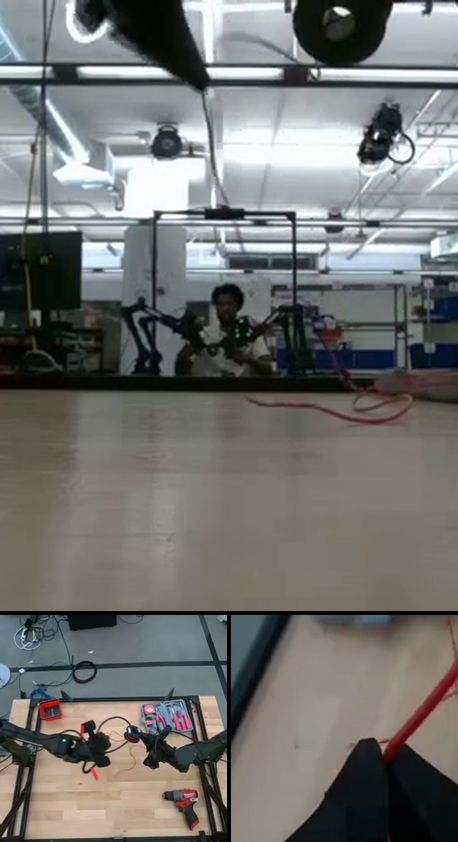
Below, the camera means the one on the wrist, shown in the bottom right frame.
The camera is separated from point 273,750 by 460 millimeters.
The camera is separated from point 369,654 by 446 millimeters.
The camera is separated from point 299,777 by 429 millimeters.
